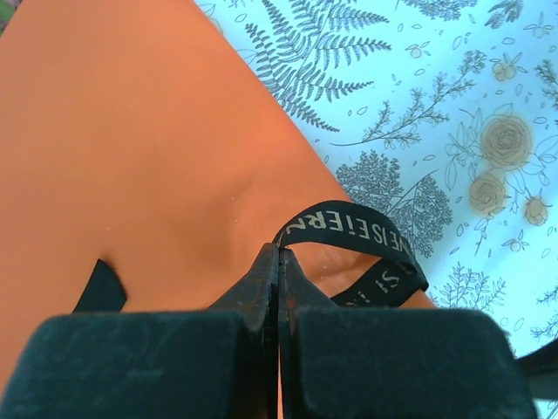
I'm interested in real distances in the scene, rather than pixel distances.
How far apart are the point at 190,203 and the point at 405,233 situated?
15.2 centimetres

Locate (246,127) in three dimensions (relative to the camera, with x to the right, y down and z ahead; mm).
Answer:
(-18, -51, 210)

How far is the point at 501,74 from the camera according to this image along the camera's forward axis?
0.818ft

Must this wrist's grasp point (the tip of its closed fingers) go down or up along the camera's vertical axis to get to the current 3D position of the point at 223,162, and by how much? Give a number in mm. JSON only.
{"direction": "up", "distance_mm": 47}

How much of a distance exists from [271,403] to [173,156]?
6.18 inches

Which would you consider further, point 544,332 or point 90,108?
point 544,332

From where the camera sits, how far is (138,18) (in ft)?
0.658

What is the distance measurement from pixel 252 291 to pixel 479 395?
69 millimetres

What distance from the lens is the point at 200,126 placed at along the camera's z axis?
0.670ft

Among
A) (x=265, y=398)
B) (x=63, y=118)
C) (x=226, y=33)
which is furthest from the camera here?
(x=226, y=33)

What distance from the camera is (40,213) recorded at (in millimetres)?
191

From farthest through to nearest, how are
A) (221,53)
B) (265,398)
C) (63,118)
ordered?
(221,53), (63,118), (265,398)

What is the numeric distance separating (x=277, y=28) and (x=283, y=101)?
53mm

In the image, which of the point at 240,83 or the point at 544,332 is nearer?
the point at 240,83

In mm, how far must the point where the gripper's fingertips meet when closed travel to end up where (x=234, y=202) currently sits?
65

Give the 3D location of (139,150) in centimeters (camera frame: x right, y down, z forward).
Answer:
(-7.8, -3.4, 19.5)

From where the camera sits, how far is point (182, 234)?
0.649ft

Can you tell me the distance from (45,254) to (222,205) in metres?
0.105

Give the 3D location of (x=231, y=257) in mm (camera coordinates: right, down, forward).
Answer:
(-26, 28, 203)

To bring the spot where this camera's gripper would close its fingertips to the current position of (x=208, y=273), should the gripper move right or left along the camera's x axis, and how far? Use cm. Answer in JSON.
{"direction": "left", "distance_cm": 4.0}

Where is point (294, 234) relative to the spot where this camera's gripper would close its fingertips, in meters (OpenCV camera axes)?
(0.008, -0.007, 0.021)

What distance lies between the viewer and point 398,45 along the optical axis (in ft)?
0.810

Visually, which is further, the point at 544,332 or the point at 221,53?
the point at 544,332

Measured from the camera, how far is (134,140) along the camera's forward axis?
19.5 cm

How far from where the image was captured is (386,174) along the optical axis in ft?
0.805

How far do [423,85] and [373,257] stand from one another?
13.6cm

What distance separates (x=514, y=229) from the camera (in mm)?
248
